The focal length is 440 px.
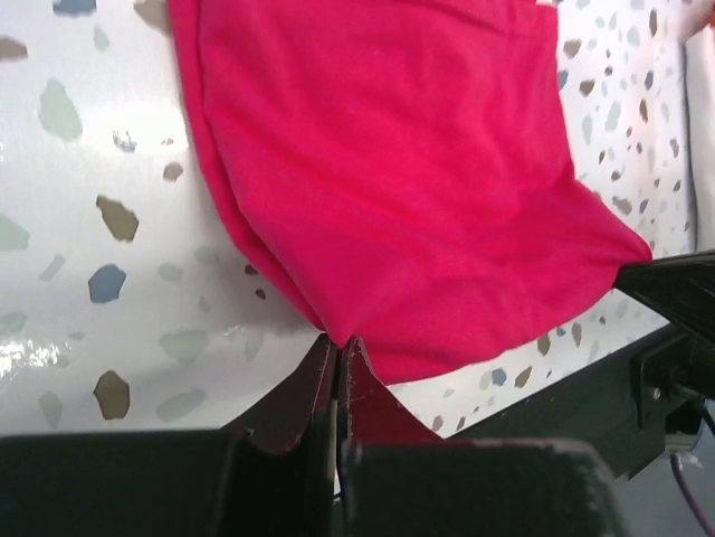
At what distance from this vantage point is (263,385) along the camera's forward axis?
20.7cm

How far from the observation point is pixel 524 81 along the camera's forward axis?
26.5cm

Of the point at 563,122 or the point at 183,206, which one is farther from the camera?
the point at 563,122

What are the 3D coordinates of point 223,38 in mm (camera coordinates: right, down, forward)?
(-58, -96, 177)

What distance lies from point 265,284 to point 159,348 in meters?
0.052

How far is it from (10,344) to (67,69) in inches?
3.99

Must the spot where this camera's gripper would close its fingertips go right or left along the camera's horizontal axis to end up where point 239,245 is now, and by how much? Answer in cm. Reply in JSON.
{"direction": "left", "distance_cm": 4.6}

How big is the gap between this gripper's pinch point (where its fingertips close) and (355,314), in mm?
24

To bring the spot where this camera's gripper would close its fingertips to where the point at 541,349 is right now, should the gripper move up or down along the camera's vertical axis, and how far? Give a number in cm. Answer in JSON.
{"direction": "down", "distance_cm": 3.2}

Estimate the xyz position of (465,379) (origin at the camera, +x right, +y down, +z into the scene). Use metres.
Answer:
(0.064, 0.069, 0.279)

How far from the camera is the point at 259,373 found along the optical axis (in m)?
0.206

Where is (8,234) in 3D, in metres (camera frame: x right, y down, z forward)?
(-0.126, -0.013, 0.152)

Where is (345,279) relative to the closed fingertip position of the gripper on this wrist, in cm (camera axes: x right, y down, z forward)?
(0.0, -2.1, 3.5)

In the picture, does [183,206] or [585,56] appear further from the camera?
[585,56]

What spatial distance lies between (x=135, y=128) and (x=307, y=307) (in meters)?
0.100

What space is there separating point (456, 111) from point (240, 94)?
0.373ft

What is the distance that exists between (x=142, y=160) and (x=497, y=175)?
18.4cm

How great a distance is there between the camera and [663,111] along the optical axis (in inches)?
14.83

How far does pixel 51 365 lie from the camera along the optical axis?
0.533 ft

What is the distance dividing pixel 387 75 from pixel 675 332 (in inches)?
15.08

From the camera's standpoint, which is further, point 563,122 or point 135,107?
point 563,122

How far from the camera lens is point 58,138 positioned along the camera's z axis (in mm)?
157

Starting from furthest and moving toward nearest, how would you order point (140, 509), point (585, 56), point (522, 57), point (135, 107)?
point (585, 56) > point (522, 57) > point (135, 107) > point (140, 509)

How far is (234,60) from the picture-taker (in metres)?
0.180

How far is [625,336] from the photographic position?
37.7 cm

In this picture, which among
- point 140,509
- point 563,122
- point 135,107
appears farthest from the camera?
point 563,122

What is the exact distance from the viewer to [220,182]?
0.185 metres
